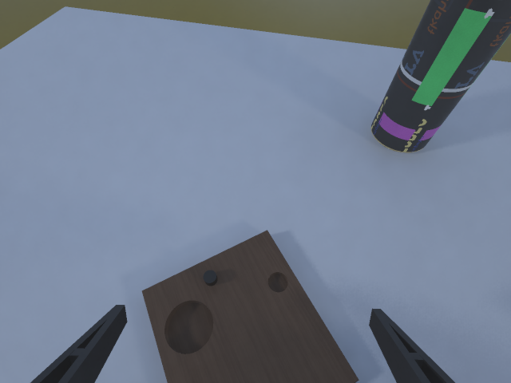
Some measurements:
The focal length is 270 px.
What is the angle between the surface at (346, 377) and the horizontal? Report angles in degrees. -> 0°
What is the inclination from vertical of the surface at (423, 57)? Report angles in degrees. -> 0°
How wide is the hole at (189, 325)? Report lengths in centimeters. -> 3 centimeters
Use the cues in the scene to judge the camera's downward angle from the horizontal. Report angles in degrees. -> 56°
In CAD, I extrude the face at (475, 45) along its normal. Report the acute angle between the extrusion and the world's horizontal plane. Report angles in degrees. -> 0°
